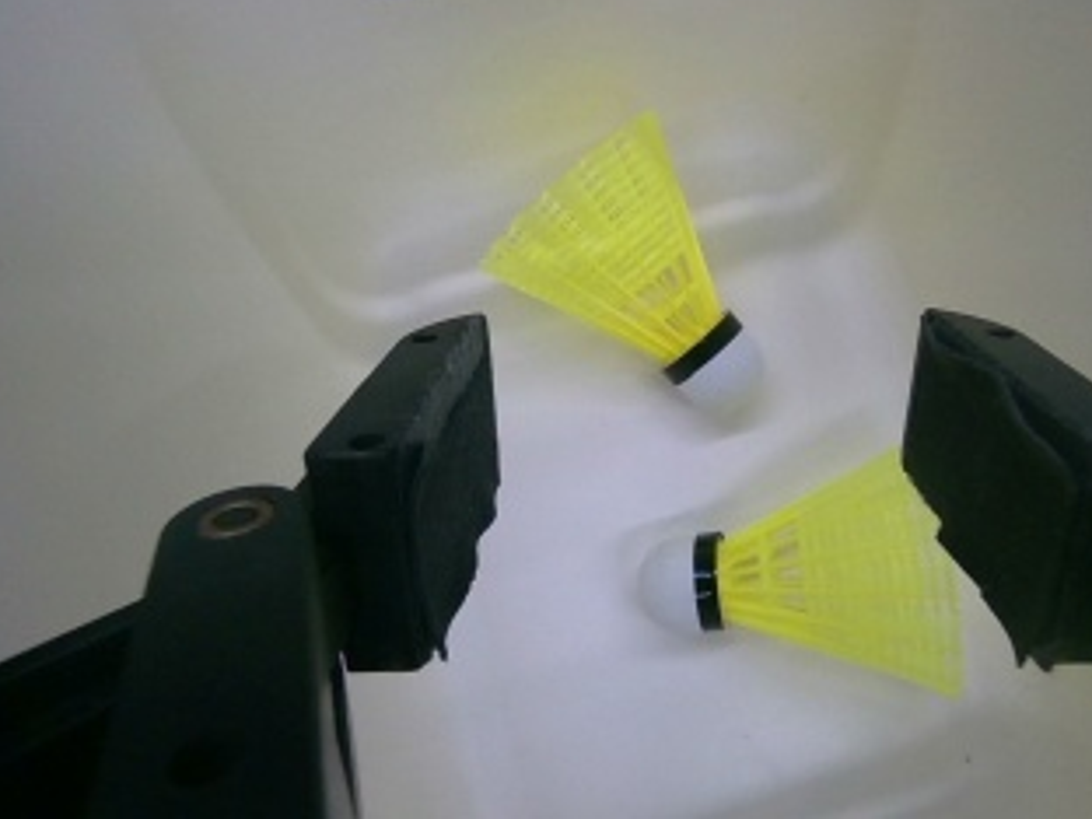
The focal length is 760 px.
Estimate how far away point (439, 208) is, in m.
0.234
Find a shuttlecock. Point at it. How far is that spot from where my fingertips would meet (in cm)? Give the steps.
Where the fingertips would meet: at (684, 366), depth ≈ 10.8 cm
Shuttlecock: at (596, 250), depth ≈ 19.8 cm
Forward = object depth − fingertip depth = 19.8 − 10.8 = 9.0 cm
Right of the fingertips ≈ -1.9 cm
Down from the fingertips ≈ -3.4 cm
Straight-line distance = √(forward² + right² + down²) = √(9.0² + (-1.9)² + (-3.4)²) = 9.8 cm
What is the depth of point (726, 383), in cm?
21.4
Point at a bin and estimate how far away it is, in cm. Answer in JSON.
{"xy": [232, 162], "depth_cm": 17.6}
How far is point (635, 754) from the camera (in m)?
0.218
